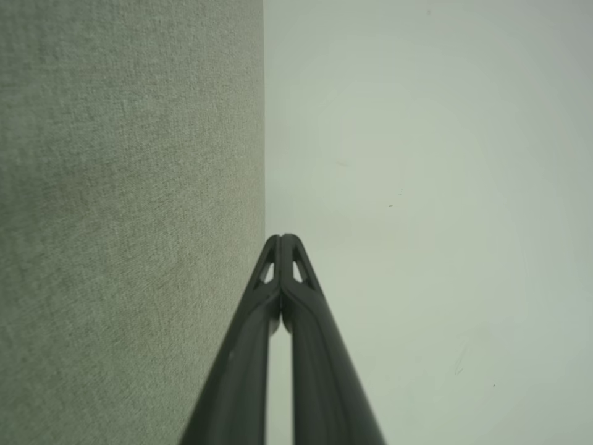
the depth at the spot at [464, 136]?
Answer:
43.2 cm
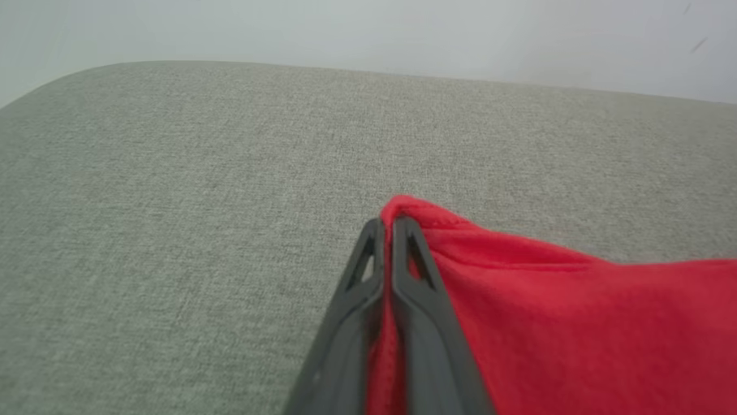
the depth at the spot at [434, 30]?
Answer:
41.9 cm
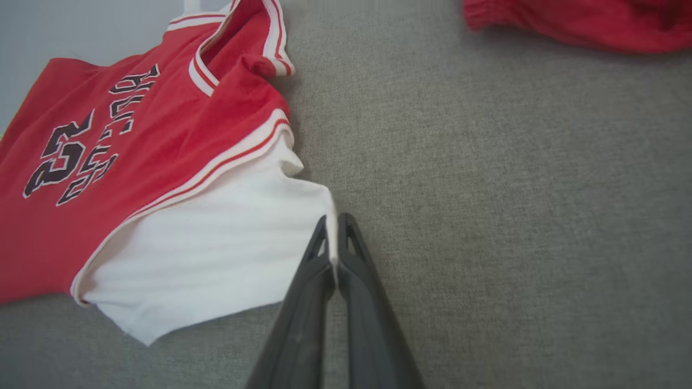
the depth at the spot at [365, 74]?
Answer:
17.1 cm
